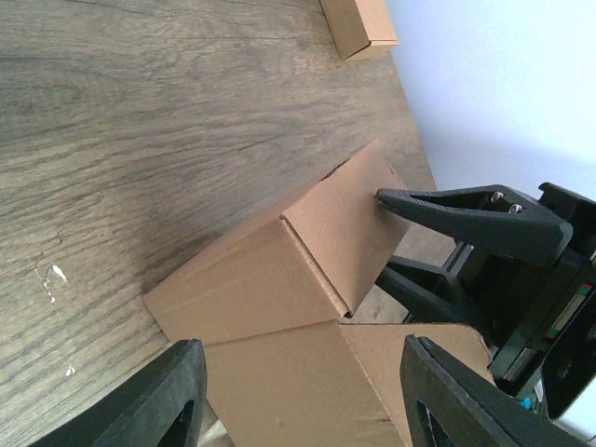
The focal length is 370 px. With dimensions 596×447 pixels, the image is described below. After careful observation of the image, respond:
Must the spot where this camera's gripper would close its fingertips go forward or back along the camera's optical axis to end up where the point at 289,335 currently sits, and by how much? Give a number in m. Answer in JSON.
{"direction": "forward", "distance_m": 0.083}

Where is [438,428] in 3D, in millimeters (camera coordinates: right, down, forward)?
(29, 44, 78)

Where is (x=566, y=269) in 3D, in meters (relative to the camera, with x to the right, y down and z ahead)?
(0.112, 0.018, 0.152)

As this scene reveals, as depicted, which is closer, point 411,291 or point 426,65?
point 411,291

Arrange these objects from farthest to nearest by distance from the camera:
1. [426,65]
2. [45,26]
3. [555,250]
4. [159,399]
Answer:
[426,65] > [45,26] > [555,250] > [159,399]

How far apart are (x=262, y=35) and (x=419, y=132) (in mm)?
415

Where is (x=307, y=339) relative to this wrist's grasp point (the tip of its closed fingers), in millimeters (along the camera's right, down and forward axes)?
(2, 18, 76)

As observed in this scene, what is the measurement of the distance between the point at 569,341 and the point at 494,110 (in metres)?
0.579

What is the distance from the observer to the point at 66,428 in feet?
0.177

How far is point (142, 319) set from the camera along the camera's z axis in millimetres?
270

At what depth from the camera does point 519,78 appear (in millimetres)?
590

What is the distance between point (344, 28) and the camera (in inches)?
19.74

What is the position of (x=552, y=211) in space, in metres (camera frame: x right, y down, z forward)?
(0.120, -0.007, 0.173)

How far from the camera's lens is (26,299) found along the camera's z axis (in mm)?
222

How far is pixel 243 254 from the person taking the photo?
0.169 meters

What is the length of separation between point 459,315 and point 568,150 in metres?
0.573

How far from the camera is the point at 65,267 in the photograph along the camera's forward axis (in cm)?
24.0

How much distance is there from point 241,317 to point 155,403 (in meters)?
0.133

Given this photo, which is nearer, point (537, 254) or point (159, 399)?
point (159, 399)

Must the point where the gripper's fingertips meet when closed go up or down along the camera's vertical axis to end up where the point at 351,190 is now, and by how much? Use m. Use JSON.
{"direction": "up", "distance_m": 0.052}

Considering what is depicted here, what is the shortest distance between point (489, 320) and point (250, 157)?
26.6 cm

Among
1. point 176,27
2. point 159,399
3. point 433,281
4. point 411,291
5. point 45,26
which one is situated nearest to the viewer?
point 159,399

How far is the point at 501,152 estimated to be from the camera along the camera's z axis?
64.7 centimetres

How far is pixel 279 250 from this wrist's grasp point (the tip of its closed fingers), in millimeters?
64

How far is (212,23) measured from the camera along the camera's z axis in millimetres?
365

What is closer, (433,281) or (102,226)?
(433,281)

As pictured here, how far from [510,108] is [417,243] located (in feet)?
0.924
